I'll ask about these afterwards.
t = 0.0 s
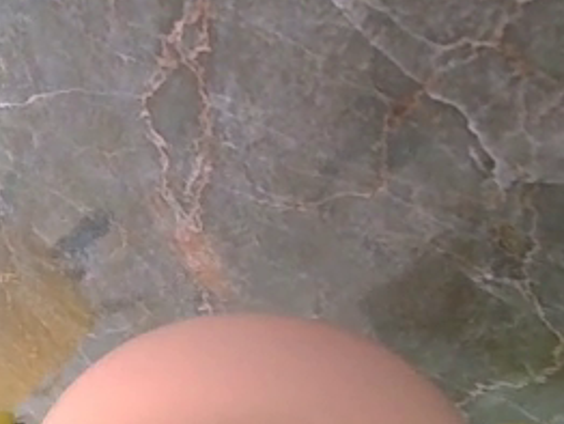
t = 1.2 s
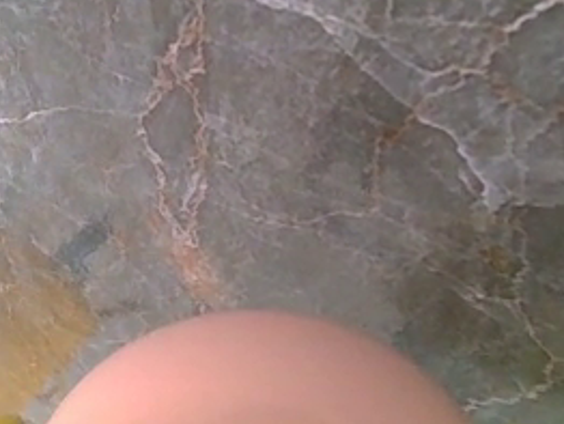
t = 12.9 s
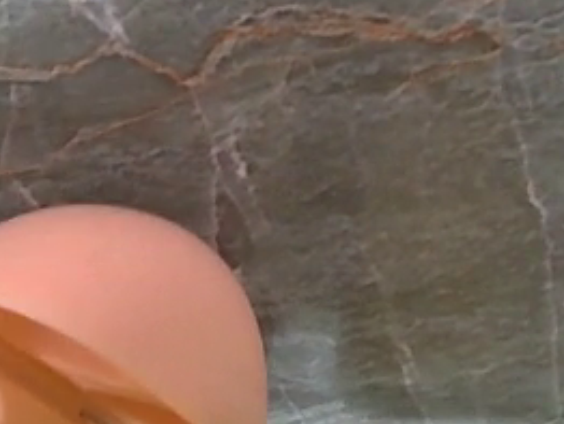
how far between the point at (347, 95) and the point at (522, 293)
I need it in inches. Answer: Straight line: 1.2 inches.
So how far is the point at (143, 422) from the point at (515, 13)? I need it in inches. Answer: Straight line: 2.3 inches.
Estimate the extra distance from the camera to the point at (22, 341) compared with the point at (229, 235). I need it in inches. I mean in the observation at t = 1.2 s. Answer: Close to 3.8 inches.
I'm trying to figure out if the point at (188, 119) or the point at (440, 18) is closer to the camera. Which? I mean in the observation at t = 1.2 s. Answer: The closer one is the point at (440, 18).
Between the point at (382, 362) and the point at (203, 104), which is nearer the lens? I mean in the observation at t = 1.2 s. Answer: The nearer one is the point at (382, 362).
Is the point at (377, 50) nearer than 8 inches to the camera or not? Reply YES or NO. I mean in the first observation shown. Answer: YES.
